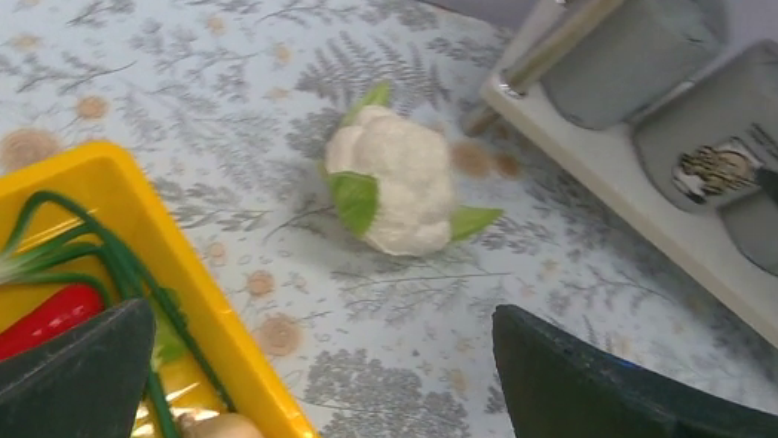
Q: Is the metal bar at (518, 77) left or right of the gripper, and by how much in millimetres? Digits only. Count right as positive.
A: +157
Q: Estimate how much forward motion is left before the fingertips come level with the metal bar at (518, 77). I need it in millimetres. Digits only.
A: 329
